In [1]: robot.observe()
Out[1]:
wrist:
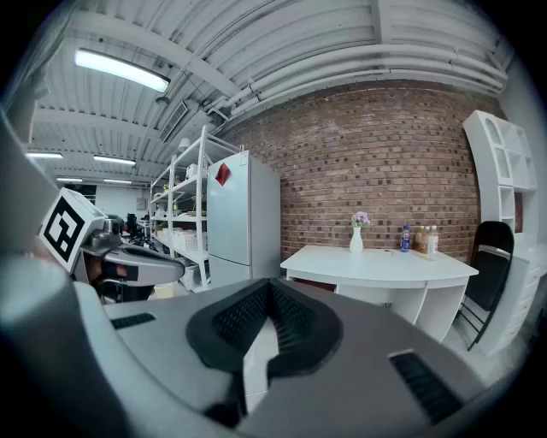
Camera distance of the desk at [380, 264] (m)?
0.62
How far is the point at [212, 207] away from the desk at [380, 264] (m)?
1.33
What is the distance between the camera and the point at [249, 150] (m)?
1.65
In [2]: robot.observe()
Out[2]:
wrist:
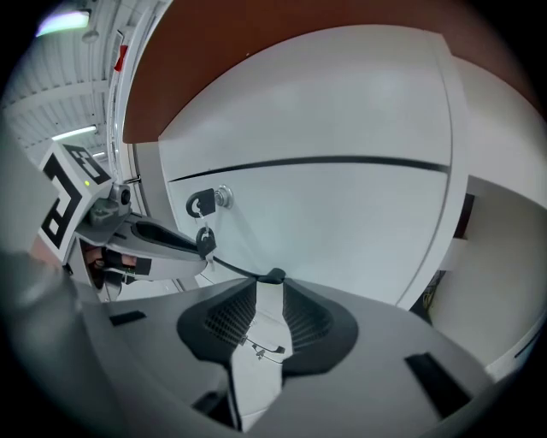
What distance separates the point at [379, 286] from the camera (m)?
0.07
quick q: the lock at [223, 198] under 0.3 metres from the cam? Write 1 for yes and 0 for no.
1
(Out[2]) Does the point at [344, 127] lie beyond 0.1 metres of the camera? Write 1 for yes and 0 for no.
0
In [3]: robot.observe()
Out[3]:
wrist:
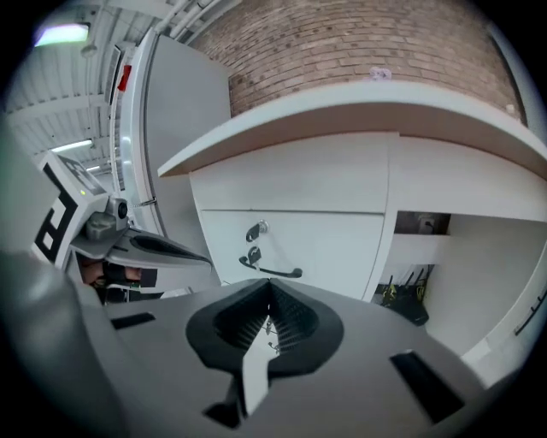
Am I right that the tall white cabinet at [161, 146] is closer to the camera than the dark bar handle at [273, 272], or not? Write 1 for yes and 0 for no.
0
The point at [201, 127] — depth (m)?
0.50
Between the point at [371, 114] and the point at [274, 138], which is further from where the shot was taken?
point at [274, 138]
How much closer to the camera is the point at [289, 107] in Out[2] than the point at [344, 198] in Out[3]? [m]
0.06
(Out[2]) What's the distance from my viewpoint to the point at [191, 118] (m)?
0.10
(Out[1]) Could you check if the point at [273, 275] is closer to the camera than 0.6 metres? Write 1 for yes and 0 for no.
0
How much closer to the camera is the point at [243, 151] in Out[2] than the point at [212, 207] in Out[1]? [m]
0.99
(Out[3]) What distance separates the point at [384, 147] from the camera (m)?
0.09
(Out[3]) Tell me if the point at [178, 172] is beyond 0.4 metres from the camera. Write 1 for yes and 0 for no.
0
